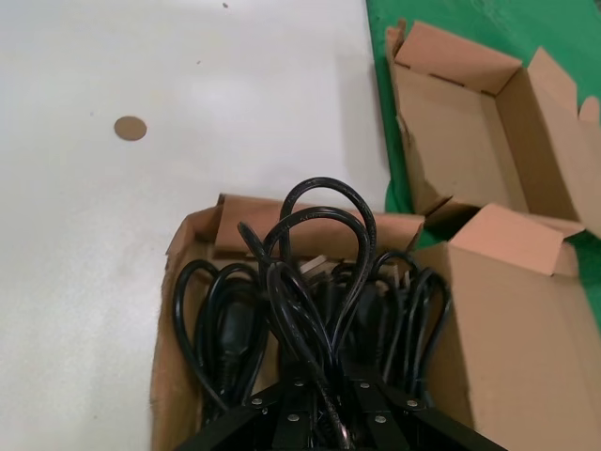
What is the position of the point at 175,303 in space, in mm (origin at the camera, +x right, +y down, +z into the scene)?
(-84, 49, 241)

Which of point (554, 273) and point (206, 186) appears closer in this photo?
point (206, 186)

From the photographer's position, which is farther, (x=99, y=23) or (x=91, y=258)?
(x=99, y=23)

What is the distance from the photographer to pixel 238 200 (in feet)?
0.840

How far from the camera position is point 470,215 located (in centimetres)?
35.2

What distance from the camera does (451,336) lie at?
296 mm

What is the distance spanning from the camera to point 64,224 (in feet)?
0.888

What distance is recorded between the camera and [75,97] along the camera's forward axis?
314 mm

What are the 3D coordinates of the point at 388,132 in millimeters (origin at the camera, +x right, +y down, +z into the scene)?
(97, -107, 415)

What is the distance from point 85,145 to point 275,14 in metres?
0.282

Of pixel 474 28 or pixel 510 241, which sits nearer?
pixel 510 241

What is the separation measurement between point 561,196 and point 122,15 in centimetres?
51.1

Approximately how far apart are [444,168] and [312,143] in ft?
0.533

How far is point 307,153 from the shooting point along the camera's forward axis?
0.375 m

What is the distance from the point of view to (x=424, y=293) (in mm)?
293

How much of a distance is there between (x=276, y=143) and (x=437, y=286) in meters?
0.201

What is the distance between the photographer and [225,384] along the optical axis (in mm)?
237

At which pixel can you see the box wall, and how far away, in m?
(167, 357), 0.229 m
